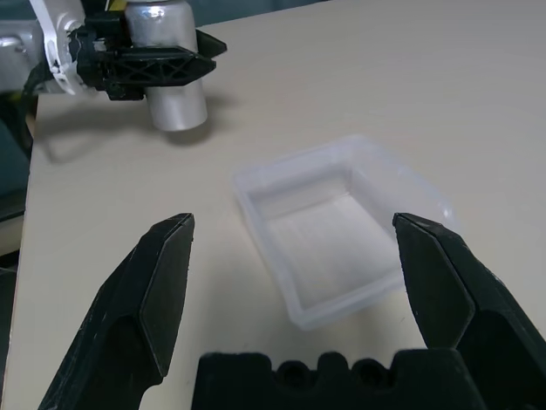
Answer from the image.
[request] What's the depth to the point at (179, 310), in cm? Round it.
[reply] 10 cm
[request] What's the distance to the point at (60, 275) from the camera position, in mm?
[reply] 249 mm
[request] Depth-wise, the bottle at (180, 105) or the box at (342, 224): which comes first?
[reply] The box
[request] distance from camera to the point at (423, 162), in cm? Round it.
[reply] 32 cm
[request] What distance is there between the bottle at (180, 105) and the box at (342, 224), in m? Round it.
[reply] 0.19 m
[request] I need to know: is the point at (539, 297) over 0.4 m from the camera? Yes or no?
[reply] No
